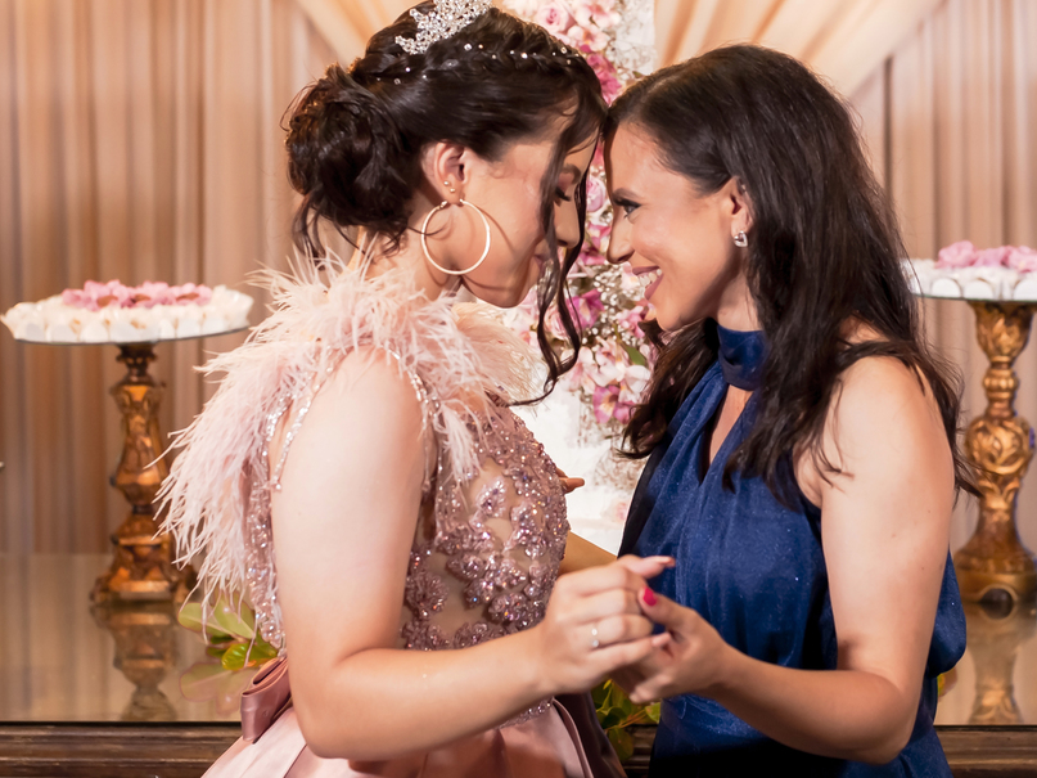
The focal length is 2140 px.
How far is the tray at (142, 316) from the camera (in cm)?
286.6
